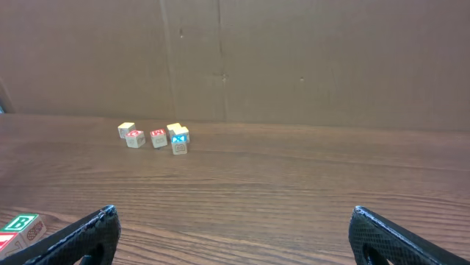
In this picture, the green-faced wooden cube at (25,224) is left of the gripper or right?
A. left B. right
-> A
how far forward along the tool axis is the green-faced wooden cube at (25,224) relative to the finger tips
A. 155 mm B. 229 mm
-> A
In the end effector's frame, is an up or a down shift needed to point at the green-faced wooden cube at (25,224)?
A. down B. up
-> A
